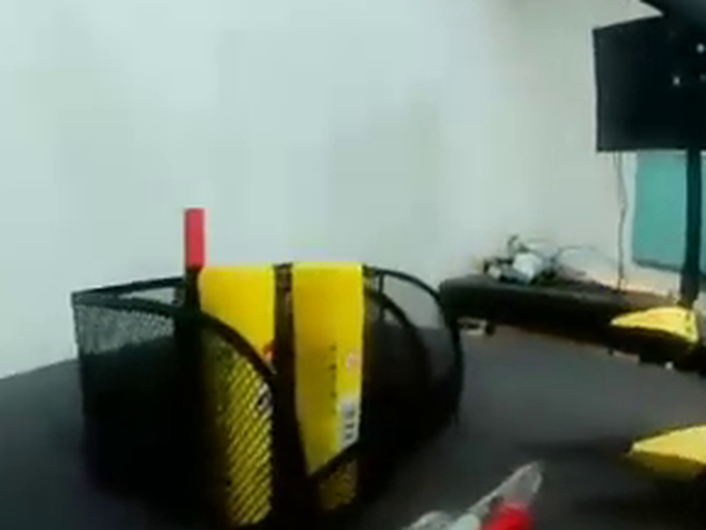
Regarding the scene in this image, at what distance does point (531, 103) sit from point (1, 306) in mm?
2131

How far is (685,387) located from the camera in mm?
451

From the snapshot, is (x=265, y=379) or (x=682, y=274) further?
(x=682, y=274)

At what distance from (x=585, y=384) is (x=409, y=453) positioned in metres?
0.25

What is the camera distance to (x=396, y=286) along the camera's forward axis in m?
1.11

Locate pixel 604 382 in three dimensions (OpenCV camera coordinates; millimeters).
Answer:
(248, 99, 453)

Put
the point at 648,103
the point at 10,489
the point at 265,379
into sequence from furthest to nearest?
the point at 648,103
the point at 10,489
the point at 265,379

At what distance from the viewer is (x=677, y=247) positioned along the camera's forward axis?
0.95 meters

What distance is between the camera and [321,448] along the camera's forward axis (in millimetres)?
210

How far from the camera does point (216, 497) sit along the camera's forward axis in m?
0.20

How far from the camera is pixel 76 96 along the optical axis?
1.502 feet

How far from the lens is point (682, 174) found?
3.117ft

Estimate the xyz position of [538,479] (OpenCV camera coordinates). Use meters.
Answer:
(0.102, 0.107, 0.245)

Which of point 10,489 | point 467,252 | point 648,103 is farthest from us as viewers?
point 467,252

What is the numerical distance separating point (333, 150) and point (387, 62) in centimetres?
29.6

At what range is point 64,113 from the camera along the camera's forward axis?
1.470 feet

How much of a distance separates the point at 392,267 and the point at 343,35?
0.47 metres

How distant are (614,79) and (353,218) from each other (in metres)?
0.80

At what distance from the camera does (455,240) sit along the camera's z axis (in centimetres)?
139.3

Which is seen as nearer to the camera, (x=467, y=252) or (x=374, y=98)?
(x=374, y=98)

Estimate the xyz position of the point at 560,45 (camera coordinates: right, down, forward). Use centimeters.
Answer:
(95.9, -102.5, 207.1)

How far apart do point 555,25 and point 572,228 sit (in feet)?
3.05

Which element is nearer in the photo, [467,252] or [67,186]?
[67,186]
